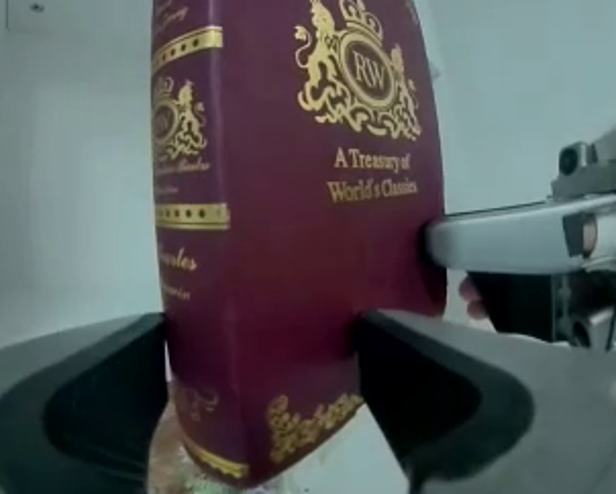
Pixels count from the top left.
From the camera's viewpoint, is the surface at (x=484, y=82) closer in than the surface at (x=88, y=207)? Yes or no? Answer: no
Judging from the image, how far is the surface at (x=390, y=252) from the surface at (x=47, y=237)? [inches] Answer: 14 in
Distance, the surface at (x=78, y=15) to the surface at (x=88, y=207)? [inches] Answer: 9 in
